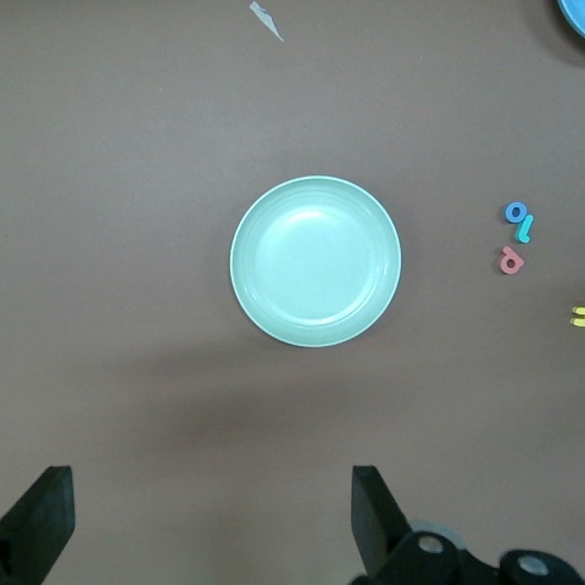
The approach-axis offset between the TCP and the green plate located at 313,261 is 40.5 centimeters.
Compared with the jaws, the green plate located at 313,261 is off to the right.
